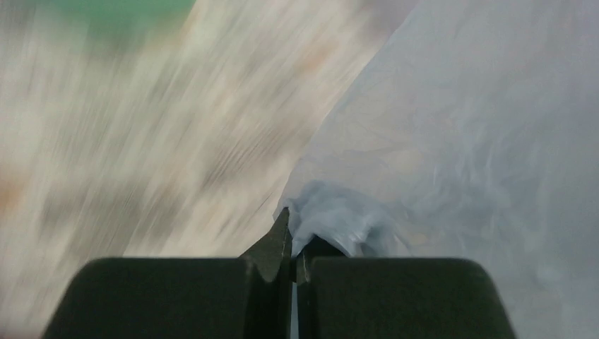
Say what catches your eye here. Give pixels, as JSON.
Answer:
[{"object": "bag", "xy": [452, 141]}]

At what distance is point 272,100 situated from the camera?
51.2 centimetres

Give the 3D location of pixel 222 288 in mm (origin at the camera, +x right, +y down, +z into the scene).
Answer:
(-8, 12, 32)

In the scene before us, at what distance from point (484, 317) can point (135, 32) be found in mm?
487

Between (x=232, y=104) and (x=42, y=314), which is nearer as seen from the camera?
(x=42, y=314)

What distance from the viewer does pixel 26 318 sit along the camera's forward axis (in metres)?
0.255

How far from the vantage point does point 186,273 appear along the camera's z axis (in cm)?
3.3

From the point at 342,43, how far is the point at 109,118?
53.6 centimetres

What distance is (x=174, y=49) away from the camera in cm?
43.2

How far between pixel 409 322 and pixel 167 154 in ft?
1.277

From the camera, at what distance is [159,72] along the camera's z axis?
40.6 cm

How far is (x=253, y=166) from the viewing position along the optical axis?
445mm

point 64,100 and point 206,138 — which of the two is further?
point 206,138

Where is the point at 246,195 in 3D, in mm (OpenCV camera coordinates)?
(-75, 32, 421)

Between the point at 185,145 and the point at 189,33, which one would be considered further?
the point at 189,33

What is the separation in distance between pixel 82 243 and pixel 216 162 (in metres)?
0.174

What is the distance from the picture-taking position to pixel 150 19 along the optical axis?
406mm

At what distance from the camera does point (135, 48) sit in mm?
397
